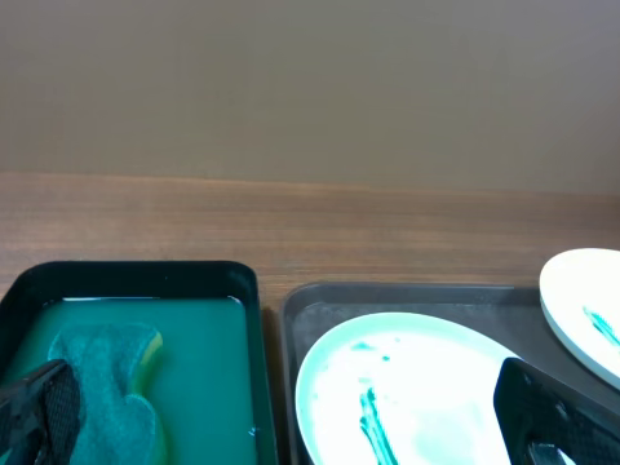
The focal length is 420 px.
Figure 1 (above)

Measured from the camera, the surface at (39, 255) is 40 centimetres away.
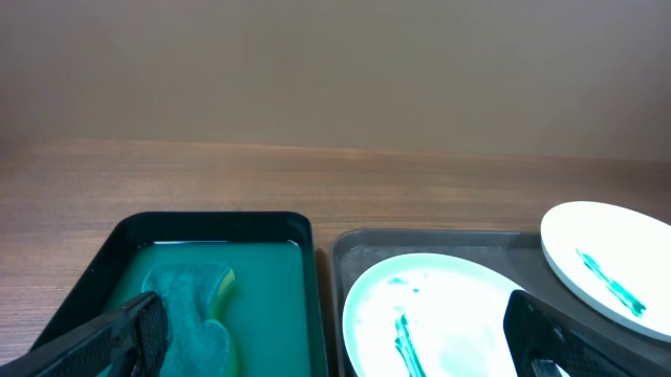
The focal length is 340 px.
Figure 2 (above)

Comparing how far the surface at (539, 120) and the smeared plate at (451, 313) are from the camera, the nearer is the smeared plate at (451, 313).
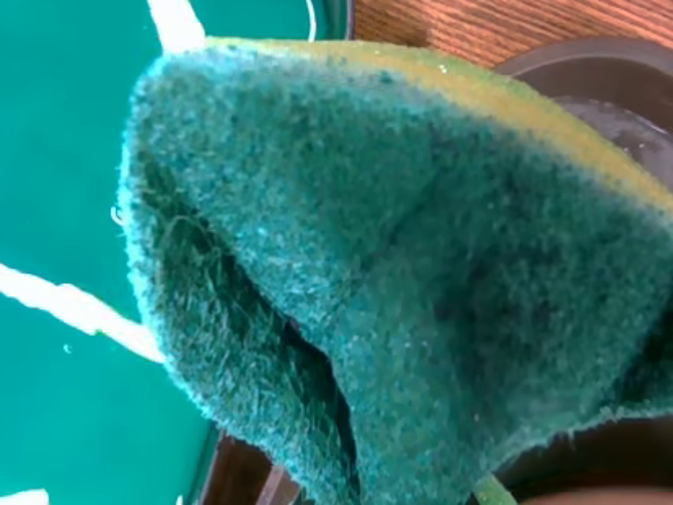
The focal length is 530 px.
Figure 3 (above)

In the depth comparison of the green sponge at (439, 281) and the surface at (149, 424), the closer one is the green sponge at (439, 281).
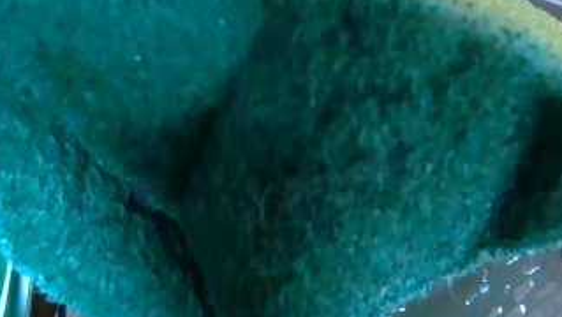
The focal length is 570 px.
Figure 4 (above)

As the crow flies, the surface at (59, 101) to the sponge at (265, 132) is 2 centimetres.
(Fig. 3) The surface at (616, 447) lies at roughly 17 centimetres from the camera.
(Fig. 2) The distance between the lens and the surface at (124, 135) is 56 centimetres.
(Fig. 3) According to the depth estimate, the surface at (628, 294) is 5 centimetres from the camera.
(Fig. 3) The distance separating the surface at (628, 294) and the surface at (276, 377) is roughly 4 centimetres.
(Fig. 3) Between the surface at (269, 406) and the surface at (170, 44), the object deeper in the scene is the surface at (170, 44).
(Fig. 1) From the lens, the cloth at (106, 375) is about 25 centimetres away.
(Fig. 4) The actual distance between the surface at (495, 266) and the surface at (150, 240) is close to 29 centimetres.
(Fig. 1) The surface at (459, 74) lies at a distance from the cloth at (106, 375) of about 54 centimetres.
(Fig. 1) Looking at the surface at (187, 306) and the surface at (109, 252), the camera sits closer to the surface at (187, 306).
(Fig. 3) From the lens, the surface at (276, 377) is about 6 centimetres away.
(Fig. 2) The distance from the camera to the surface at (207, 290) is 27 centimetres.
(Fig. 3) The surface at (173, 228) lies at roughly 6 centimetres from the camera.
